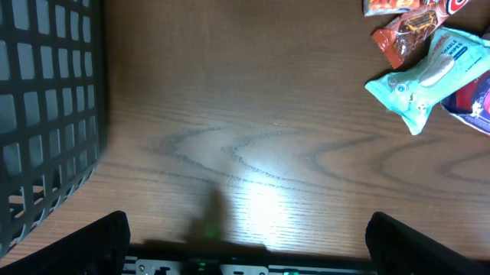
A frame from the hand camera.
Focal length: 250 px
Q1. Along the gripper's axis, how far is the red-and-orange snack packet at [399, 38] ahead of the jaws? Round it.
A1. The red-and-orange snack packet at [399, 38]: 25 centimeters.

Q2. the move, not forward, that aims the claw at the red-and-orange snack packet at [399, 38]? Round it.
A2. Move the gripper 18 centimeters right and 5 centimeters up.

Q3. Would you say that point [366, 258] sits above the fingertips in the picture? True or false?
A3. False.

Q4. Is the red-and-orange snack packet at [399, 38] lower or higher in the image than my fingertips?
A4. In the image, the red-and-orange snack packet at [399, 38] appears higher than the fingertips.

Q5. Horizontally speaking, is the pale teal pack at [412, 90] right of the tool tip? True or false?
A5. True

